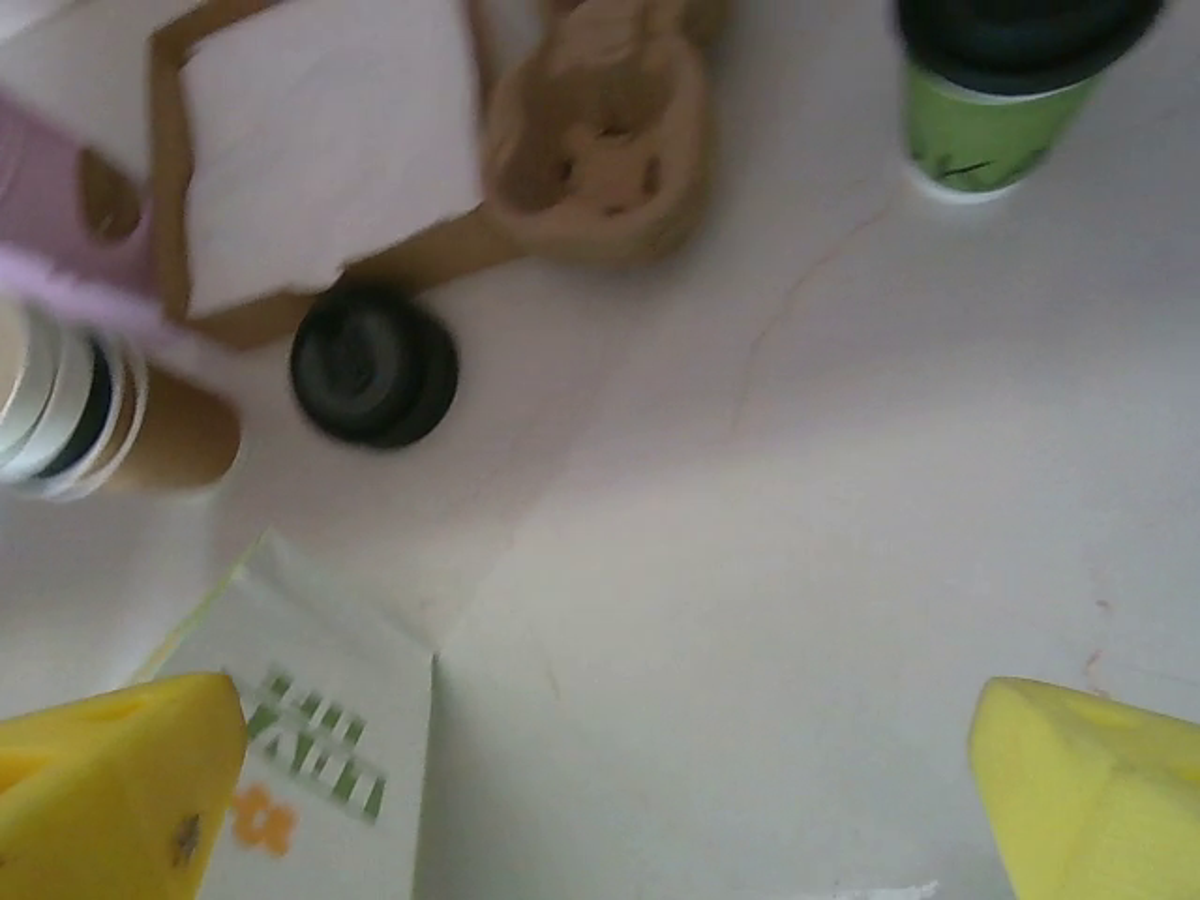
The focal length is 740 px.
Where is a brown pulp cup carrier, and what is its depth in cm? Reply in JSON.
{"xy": [602, 135], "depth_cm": 37.7}
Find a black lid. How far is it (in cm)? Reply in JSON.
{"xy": [1009, 47], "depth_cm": 24.8}
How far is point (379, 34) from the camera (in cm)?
44.2
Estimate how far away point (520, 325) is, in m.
0.413
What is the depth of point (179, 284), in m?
0.443
